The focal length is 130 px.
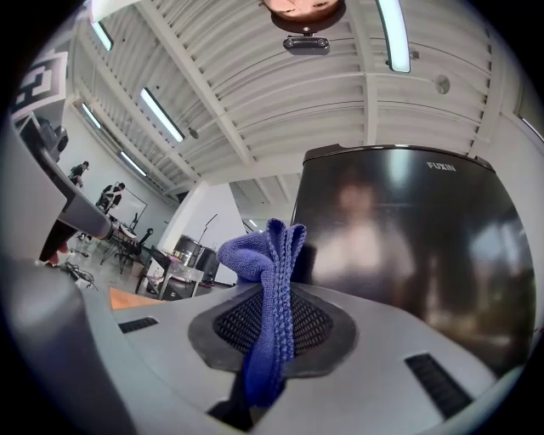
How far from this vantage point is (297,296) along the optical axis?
82mm

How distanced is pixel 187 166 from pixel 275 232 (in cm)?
398.7

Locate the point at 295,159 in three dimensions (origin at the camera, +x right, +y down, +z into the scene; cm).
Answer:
(31.1, -98.3, 194.4)

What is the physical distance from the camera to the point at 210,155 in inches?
100.17

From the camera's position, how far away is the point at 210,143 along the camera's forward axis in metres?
2.24

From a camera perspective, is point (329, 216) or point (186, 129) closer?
point (329, 216)

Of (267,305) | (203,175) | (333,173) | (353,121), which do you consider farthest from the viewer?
(203,175)

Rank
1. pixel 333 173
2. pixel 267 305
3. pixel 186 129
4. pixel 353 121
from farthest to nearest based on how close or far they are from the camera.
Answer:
pixel 186 129 → pixel 353 121 → pixel 333 173 → pixel 267 305

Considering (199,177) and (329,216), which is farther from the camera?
(199,177)

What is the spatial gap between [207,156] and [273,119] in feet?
6.16

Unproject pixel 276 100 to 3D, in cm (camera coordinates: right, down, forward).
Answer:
(0.7, -155.5, 130.9)

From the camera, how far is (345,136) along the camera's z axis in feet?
4.71

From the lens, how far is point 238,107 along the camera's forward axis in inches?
58.83

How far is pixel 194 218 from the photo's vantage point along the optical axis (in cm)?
275.5

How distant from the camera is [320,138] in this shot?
5.250ft

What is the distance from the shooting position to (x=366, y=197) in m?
0.11

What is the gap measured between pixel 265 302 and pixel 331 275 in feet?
0.17

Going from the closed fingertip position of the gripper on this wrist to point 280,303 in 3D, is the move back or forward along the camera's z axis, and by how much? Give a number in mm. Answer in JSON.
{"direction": "back", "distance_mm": 25}

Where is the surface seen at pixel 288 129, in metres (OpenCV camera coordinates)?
(0.181, -1.321, 1.637)

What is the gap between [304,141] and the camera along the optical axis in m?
1.73

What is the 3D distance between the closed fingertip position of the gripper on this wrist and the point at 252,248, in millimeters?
31

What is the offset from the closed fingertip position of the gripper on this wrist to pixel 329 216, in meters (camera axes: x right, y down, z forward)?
(0.059, -0.057, 0.013)

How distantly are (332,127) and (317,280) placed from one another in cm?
196.6

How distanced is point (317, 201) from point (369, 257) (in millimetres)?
75

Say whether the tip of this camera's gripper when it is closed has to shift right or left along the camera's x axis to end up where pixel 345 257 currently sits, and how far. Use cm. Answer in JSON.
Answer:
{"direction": "right", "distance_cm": 6.3}

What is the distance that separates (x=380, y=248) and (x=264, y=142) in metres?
2.29

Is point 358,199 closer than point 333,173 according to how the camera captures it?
Yes
